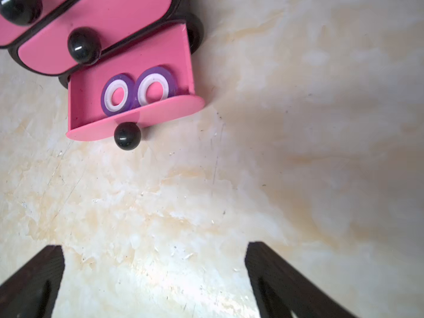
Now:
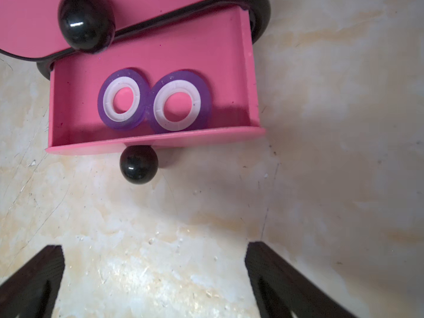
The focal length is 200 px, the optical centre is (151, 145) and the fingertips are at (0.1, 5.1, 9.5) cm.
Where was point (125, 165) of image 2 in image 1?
[117, 137]
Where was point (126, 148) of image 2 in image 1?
[118, 125]
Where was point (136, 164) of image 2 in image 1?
[124, 135]
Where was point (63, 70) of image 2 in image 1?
[76, 81]
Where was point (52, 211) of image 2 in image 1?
[75, 185]
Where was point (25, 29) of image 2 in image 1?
[50, 56]
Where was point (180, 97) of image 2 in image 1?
[156, 86]
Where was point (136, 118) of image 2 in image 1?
[126, 107]
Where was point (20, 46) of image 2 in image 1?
[49, 68]
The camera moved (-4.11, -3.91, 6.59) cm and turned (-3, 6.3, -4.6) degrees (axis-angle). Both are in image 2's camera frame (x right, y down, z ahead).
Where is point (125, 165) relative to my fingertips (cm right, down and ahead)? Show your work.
Same point in image 1: (117, 137)
Lens distortion: small
With the camera's turn undone = (117, 137) rotated by (3, -6.3, 4.6) degrees = (95, 122)
Shift in y = 122 - 165 = -43 px
Pixels from centre = 122 - 145 = -23 px
Depth = (focal length · move down - pixels from centre · move ahead) / shift = (200 · (-3.91) - (-23) · 6.59) / (-43) = (-782 - (-151.57)) / (-43) = -630.43 / (-43) = 14.7 cm
Right of the camera = (x - centre x) · depth / focal length = (125 - 151) · 14.7 / 200 = -1.9 cm
Down from the camera = (y - centre y) · depth / focal length = (165 - 145) · 14.7 / 200 = 1.5 cm
Offset = (right, down, depth) - fingertips = (-1.9, 1.5, 14.7) - (0.1, 5.1, 9.5) = (-2.0, -3.6, 5.2) cm
Would closing now pinch that exact spot? no
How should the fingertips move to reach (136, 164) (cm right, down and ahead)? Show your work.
Same point in image 1: (124, 135)
Lens distortion: small
With the camera's turn undone = (124, 135) rotated by (3, -6.3, 4.6) degrees = (102, 121)
Shift in y = 121 - 164 = -43 px
Pixels from centre = 121 - 145 = -24 px
Depth = (focal length · move down - pixels from centre · move ahead) / shift = (200 · (-3.91) - (-24) · 6.59) / (-43) = (-782 - (-158.16)) / (-43) = -623.84 / (-43) = 14.5 cm
Right of the camera = (x - centre x) · depth / focal length = (136 - 151) · 14.5 / 200 = -1.1 cm
Down from the camera = (y - centre y) · depth / focal length = (164 - 145) · 14.5 / 200 = 1.4 cm
Offset = (right, down, depth) - fingertips = (-1.1, 1.4, 14.5) - (0.1, 5.1, 9.5) = (-1.2, -3.7, 5.0) cm
Would closing now pinch that exact spot? no
